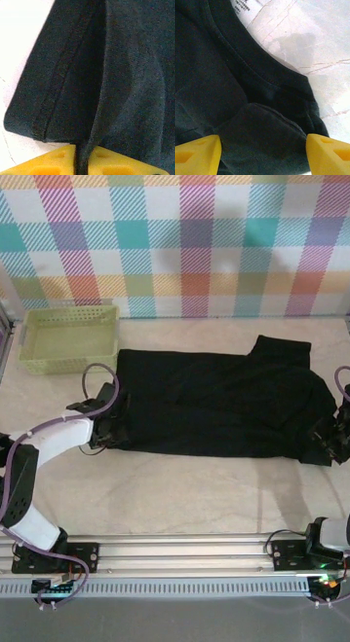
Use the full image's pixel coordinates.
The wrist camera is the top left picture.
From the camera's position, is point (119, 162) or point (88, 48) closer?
point (119, 162)

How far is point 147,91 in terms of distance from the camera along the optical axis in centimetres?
11.2

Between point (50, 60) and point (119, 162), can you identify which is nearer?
point (119, 162)

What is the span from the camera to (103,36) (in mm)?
106

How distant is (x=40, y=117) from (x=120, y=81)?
4.7 cm

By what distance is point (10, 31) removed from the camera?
4.15 inches

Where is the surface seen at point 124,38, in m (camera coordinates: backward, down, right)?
(-0.105, -0.026, 0.020)

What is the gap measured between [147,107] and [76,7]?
70 mm

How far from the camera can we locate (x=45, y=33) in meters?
0.106

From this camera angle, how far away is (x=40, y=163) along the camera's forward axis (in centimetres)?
7.1

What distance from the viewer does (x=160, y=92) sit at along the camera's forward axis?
0.375 feet

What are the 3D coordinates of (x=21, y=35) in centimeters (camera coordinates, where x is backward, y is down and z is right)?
(-10.6, -2.9, -3.7)

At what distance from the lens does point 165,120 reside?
120 millimetres

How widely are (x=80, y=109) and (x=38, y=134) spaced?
27 mm

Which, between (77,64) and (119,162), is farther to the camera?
(77,64)

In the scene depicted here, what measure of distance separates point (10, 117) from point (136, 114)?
7.2 cm

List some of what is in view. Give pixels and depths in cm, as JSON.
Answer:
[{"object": "black cloth", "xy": [146, 61], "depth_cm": 11.1}]

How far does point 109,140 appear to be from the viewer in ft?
0.346
